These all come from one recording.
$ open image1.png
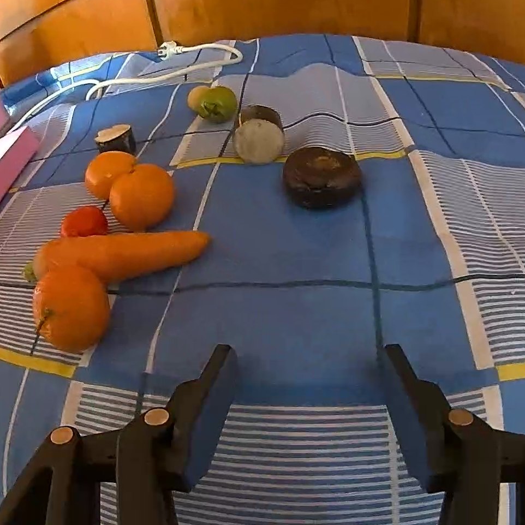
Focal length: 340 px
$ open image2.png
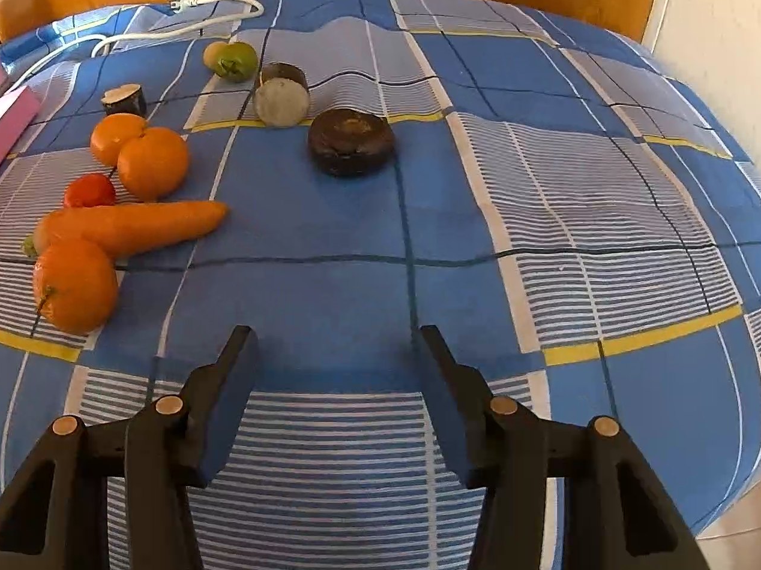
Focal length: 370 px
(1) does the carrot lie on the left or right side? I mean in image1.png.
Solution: Left.
